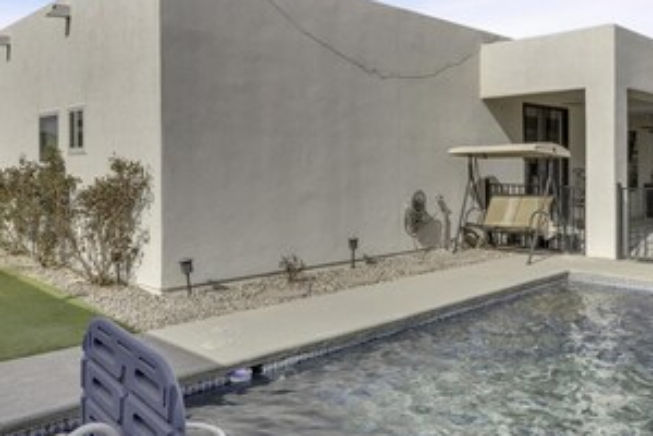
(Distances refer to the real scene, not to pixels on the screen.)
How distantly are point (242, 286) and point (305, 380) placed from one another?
3.45 meters

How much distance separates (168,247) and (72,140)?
330cm

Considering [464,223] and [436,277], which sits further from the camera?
[464,223]

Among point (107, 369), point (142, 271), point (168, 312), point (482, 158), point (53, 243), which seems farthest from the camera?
point (482, 158)

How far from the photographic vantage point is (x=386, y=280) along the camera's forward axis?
944cm

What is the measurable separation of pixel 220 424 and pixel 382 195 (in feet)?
22.0

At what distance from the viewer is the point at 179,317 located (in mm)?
7495

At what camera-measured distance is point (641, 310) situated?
25.3ft

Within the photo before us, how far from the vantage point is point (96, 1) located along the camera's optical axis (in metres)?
9.92

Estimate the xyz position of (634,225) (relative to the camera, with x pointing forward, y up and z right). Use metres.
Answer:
(14.84, -0.19, 7.33)

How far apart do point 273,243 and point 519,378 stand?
4.85 meters

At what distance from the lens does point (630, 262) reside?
10.3 metres

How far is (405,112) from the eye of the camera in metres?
11.5

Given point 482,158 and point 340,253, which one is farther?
point 482,158

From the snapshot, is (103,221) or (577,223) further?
(577,223)

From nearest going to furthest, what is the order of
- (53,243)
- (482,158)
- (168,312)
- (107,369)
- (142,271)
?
1. (107,369)
2. (168,312)
3. (142,271)
4. (53,243)
5. (482,158)

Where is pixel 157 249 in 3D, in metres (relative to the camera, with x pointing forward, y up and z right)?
(8.70, -0.37, -2.05)

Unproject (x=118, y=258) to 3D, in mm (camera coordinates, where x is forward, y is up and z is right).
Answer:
(9294, -501, -2689)

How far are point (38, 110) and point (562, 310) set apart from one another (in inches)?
372

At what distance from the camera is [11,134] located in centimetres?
1342

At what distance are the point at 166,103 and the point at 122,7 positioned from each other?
1.77 meters

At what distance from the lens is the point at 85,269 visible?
32.4ft

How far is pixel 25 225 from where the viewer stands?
1173cm
